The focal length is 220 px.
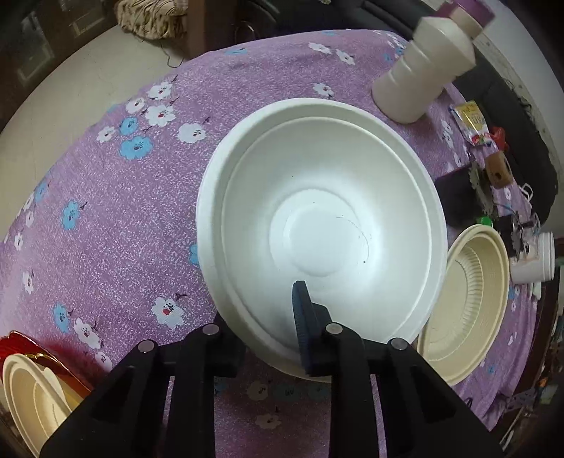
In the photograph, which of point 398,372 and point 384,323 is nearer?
point 398,372

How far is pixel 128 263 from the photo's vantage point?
11.1 cm

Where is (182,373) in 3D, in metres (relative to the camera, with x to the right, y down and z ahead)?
(-0.027, 0.043, 0.052)

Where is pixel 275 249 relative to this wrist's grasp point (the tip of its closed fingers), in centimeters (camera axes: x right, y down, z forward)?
(0.2, -2.4, -0.7)

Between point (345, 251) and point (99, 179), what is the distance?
0.173 metres

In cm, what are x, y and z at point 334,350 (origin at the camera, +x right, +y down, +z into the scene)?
(2.2, 4.2, 6.6)

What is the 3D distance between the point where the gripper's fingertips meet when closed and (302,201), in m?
0.056

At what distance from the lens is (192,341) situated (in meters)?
0.068

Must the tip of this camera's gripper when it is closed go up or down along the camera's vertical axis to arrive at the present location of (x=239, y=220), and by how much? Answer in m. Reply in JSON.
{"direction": "up", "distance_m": 0.040}

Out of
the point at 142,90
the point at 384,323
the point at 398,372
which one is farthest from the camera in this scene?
the point at 142,90

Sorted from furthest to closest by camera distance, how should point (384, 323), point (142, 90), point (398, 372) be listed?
point (142, 90)
point (384, 323)
point (398, 372)

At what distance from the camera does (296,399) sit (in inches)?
4.66

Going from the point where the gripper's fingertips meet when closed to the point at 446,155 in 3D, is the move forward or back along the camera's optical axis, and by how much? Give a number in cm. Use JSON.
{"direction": "forward", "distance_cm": 5.8}

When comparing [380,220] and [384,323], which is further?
[380,220]

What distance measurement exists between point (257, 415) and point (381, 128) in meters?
0.209

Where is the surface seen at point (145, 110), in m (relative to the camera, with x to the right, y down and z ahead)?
(-0.095, -0.090, 0.124)

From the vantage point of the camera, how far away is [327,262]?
130 millimetres

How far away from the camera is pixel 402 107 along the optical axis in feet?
0.535

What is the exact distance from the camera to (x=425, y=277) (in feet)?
0.346

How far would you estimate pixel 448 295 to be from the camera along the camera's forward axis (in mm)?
147

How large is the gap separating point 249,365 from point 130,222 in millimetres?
116

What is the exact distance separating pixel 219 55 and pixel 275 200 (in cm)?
14.9

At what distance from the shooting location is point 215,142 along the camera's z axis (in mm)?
134

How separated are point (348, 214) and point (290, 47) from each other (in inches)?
7.23

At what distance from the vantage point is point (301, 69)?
6.45 inches

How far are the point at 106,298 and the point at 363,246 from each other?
17.2 cm
